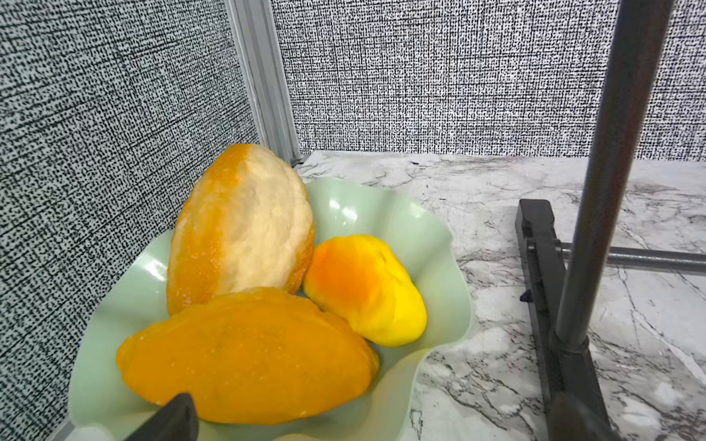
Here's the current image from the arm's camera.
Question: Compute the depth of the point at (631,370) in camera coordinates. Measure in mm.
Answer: Close to 212 mm.

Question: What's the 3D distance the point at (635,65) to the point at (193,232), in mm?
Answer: They're about 234 mm apart.

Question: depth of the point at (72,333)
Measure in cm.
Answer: It's roughly 29.7 cm from the lens.

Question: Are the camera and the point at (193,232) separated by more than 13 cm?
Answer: yes

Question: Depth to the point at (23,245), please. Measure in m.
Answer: 0.263 m, roughly.

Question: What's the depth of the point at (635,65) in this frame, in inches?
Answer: Roughly 4.9 in from the viewpoint.

